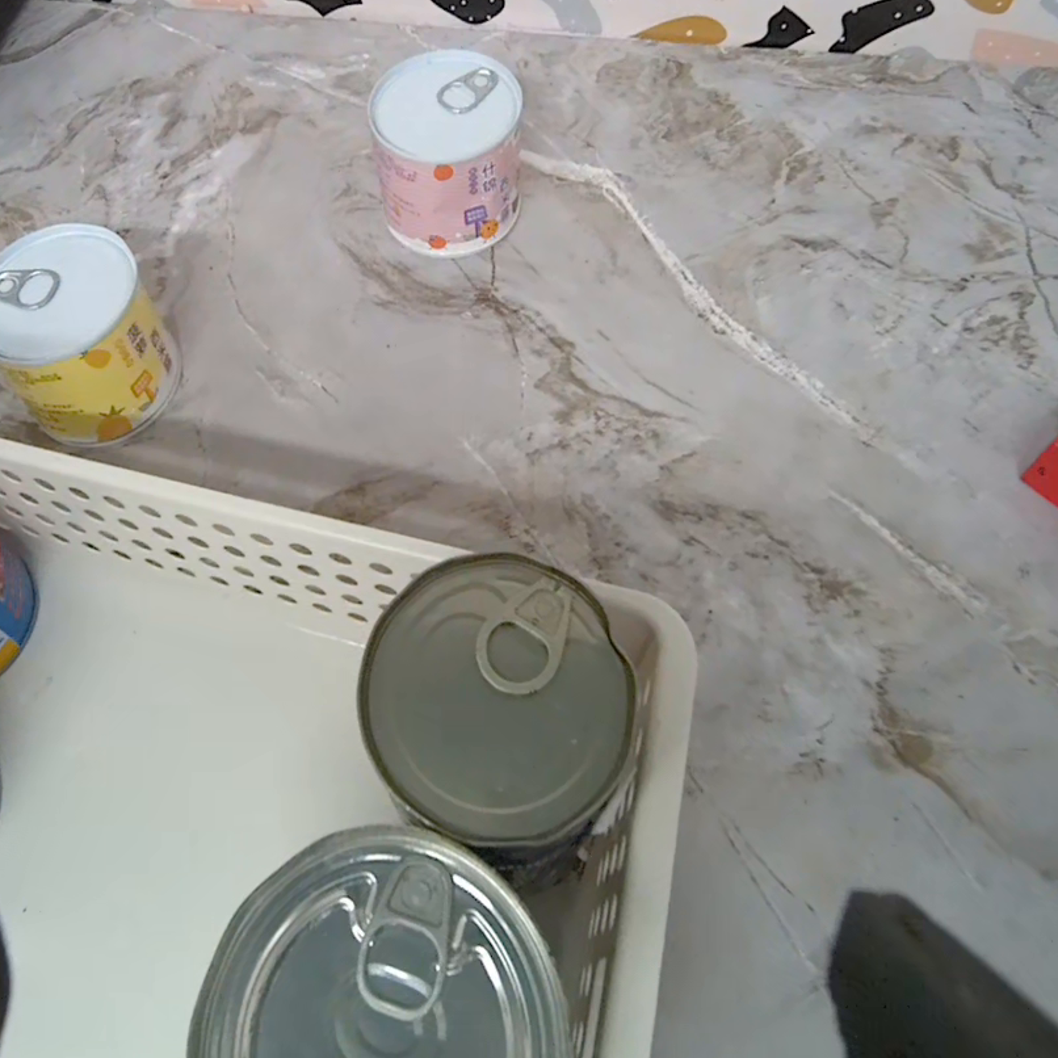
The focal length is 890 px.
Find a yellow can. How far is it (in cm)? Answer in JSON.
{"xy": [70, 330], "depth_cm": 37.6}
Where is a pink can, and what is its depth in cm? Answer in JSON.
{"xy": [446, 100], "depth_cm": 43.2}
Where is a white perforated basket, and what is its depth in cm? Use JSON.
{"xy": [167, 718], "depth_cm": 34.8}
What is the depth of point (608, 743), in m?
0.23
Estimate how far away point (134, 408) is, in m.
0.41
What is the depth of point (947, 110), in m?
0.48
